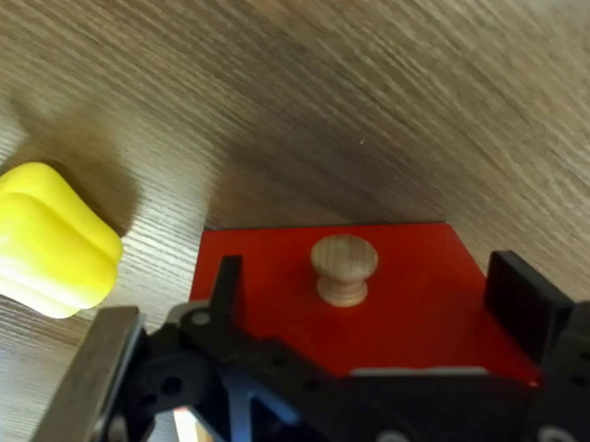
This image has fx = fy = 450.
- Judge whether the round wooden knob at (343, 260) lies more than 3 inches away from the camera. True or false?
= True.
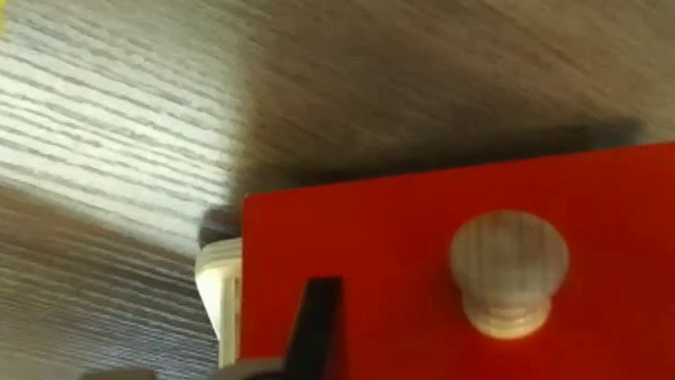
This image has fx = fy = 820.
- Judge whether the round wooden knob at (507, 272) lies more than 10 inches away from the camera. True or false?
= False.
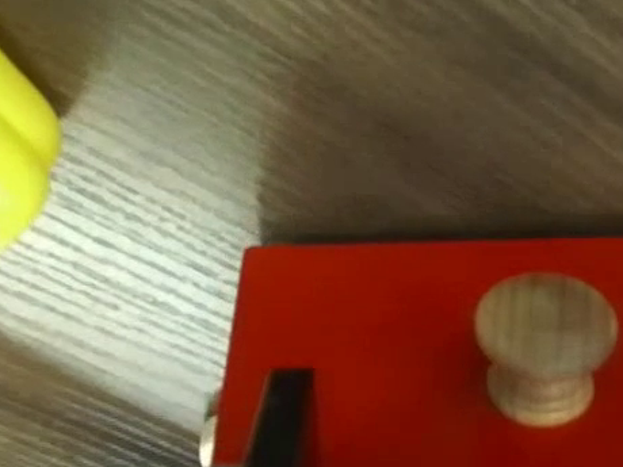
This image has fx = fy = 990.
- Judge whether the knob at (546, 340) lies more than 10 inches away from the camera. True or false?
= False.
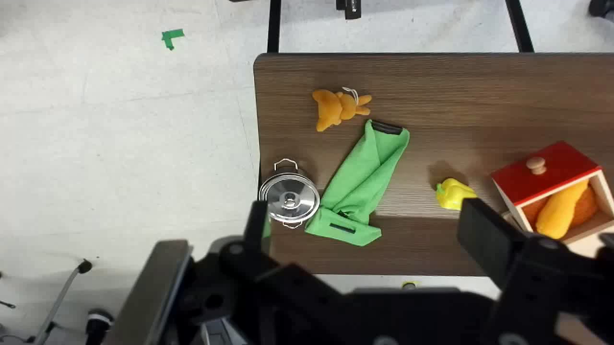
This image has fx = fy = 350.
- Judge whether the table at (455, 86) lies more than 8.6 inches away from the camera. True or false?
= True.
